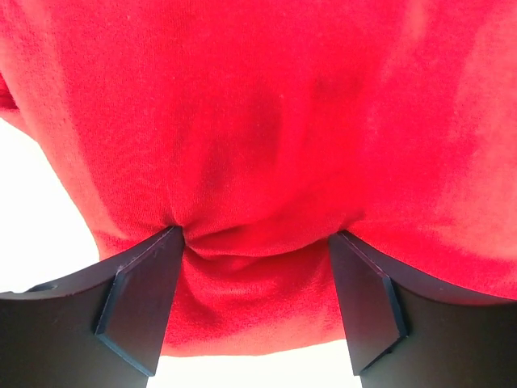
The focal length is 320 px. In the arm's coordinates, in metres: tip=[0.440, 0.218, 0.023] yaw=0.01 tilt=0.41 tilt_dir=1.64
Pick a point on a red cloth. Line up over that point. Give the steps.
Red cloth: at (266, 127)
Going straight down, the gripper lands at: (253, 231)
Gap right in the image ≈ 0.005 m
Gap up in the image ≈ 0.053 m
Image right, in the arm's axes = (cos(yaw), sin(yaw)) = (cos(0.01), sin(0.01)) = (1.000, 0.010)
Image up, in the arm's axes = (-sin(yaw), cos(yaw)) = (-0.010, 1.000)
Move = gap right × image right + gap up × image up = 0.005 × (1.000, 0.010) + 0.053 × (-0.010, 1.000) = (0.004, 0.053) m
Target = tip + move = (0.440, 0.218) + (0.004, 0.053) = (0.444, 0.271) m
Length of the move = √(0.004² + 0.053²) = 0.053 m
Lined up to begin with (within 0.02 m)? 0.053 ≥ 0.02, so no
